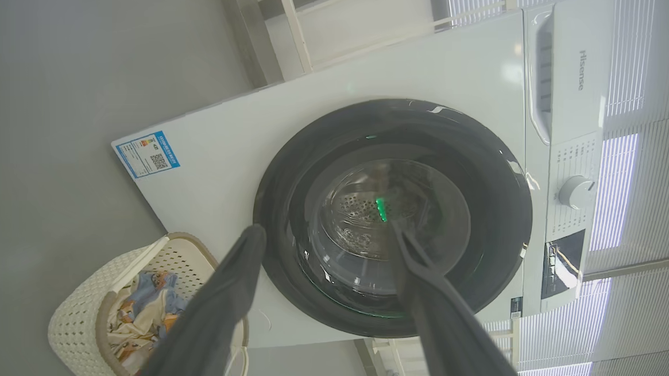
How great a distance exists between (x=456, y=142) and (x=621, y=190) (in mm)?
1736

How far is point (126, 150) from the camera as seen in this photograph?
0.505 metres

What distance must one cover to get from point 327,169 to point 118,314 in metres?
0.407

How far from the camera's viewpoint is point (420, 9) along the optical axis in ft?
4.033

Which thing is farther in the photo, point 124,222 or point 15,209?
point 124,222

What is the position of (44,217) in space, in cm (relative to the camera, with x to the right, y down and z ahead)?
(-42.3, 4.3, 39.5)

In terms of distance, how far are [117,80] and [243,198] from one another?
379 mm

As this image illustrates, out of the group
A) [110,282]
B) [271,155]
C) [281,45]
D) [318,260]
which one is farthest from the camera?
[281,45]

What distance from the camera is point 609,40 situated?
1.273 ft

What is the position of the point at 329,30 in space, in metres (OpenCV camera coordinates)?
(-0.023, -0.704, 1.296)

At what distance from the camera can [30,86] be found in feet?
1.367

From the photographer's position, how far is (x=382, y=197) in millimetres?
549

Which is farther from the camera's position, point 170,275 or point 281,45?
point 281,45

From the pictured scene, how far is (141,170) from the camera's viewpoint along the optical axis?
519mm

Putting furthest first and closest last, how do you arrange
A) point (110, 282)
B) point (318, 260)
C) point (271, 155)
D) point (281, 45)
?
point (281, 45) → point (318, 260) → point (271, 155) → point (110, 282)

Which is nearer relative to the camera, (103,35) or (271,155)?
(271,155)

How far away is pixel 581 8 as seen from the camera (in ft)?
1.213

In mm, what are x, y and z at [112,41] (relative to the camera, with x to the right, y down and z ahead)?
(-467, -310, 589)

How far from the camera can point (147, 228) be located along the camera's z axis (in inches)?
22.08

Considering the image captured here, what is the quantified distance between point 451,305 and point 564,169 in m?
0.533

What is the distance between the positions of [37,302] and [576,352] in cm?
282.8

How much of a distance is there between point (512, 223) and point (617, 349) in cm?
249.8

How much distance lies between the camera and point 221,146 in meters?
0.484
